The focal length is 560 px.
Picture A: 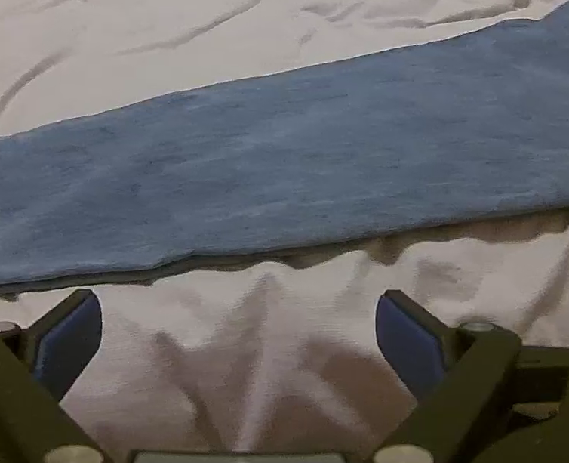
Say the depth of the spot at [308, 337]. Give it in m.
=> 0.306 metres
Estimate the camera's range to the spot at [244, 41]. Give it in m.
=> 0.566 metres
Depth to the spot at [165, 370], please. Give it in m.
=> 0.305 metres
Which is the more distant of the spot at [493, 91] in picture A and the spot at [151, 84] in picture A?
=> the spot at [151, 84] in picture A
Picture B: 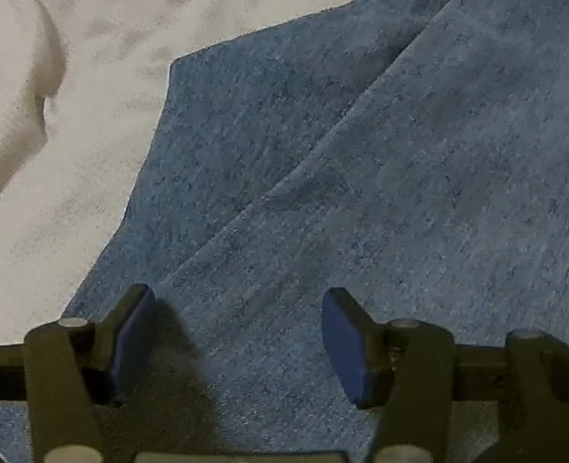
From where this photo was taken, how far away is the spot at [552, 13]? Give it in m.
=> 0.202 metres
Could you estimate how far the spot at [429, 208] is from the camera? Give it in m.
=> 0.178 metres
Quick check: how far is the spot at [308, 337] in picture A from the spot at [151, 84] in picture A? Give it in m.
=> 0.324 metres
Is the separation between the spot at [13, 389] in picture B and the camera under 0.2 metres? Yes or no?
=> yes
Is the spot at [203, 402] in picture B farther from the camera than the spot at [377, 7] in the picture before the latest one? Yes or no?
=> no
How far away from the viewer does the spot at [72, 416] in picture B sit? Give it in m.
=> 0.074 metres
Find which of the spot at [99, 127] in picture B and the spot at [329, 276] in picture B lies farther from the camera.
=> the spot at [99, 127] in picture B
